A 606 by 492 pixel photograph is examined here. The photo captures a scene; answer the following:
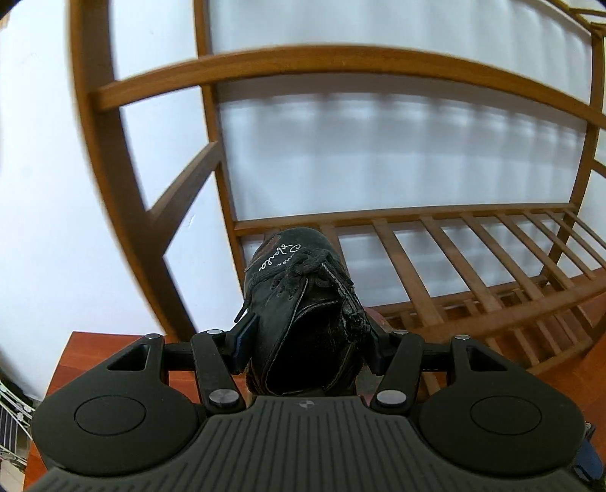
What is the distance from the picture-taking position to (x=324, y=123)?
1.053 ft

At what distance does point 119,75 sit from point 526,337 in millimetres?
831

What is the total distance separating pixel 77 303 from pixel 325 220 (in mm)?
562

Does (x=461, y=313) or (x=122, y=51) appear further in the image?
(x=461, y=313)

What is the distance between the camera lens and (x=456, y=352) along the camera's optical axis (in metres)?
0.081

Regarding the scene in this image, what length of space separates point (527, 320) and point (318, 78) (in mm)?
343

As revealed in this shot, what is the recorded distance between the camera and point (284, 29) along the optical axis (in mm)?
248

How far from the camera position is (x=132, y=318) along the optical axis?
49.2cm

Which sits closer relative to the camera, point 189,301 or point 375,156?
point 375,156

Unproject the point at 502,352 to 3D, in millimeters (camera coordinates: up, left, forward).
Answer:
(-202, -374, 430)

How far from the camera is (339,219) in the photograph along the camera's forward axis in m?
0.375

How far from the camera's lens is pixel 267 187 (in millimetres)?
363

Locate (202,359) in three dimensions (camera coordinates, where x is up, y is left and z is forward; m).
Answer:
(-0.035, 0.033, 0.079)

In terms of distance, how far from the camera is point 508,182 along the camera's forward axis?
1.245ft

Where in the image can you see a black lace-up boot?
(299, 299)

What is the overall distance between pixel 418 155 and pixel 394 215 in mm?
90

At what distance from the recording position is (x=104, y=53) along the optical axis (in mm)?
83

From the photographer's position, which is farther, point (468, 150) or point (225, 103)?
point (468, 150)
